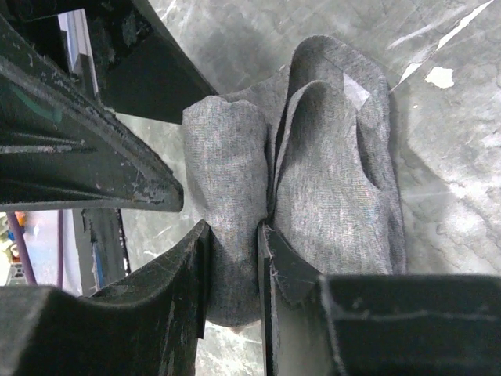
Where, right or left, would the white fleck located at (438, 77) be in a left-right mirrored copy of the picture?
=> left
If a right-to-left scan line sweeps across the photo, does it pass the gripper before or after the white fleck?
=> after
